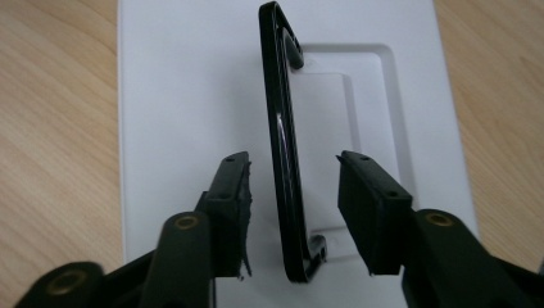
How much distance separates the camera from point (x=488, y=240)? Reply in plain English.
The depth is 171 millimeters.

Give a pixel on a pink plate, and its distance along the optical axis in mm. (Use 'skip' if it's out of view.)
skip

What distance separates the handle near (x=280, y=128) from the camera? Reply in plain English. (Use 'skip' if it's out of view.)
It's roughly 83 millimeters from the lens.

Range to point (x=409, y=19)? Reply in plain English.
I'd estimate 171 millimeters.

